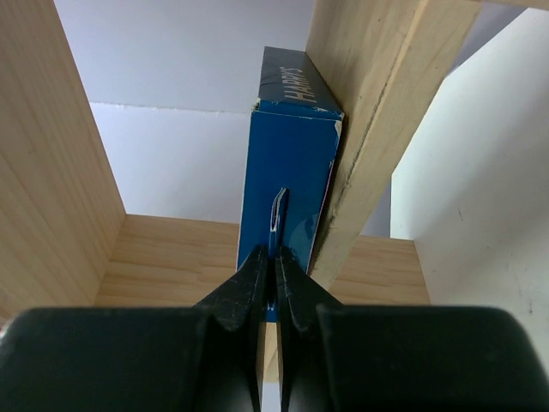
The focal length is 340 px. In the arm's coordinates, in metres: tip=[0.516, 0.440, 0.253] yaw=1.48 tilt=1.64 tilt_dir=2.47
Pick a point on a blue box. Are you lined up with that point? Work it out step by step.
Blue box: at (286, 172)
Spot straight below the gripper: (323, 254)
Error right in the picture ≈ 0.036 m (measured parallel to the ground, though from here the point appears left of the landing spot)
Error up in the picture ≈ -0.010 m (measured parallel to the ground, though from here the point appears above the landing spot)
Picture right, in the arm's axes = (cos(yaw), sin(yaw)) = (cos(1.48), sin(1.48)) = (0.091, 0.996)
Picture up, in the arm's axes = (-sin(yaw), cos(yaw)) = (-0.996, 0.091)
Move = error right × picture right + error up × picture up = 0.036 × (0.091, 0.996) + (-0.010) × (-0.996, 0.091) = (0.013, 0.035) m
Target = tip + move = (0.516, 0.440) + (0.013, 0.035) = (0.529, 0.475) m
Distance to move = √(0.013² + 0.035²) = 0.037 m
Lined up (within 0.02 m)? 0.037 ≥ 0.02, so no
